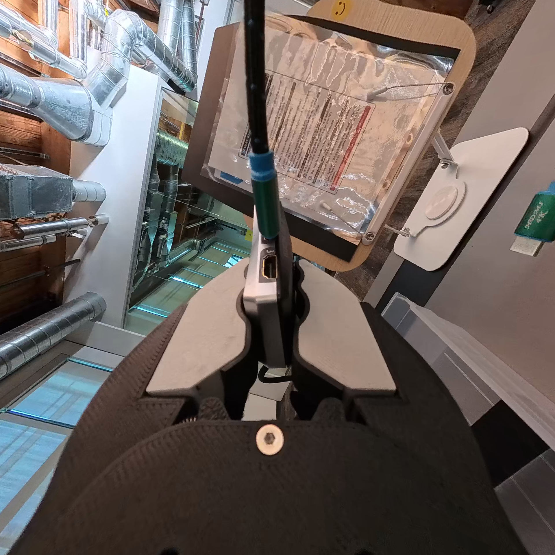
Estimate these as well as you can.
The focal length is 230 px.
Can you tell me whether the spot at (548, 536) or the spot at (129, 218) is closer to the camera?
Answer: the spot at (548, 536)
Work out how far the spot at (477, 21) is from the camera's viewpoint.
Answer: 179 cm
Less than 400 cm from the camera: is that where the spot at (182, 10) is? (Y/N)
Answer: Y
does the spot at (60, 353) sit further than 700 cm away from the lens
(Y/N)
Answer: N
depth from camera for the spot at (84, 76)
Answer: 191 cm
i need the depth for the spot at (14, 227)
Answer: 173 cm
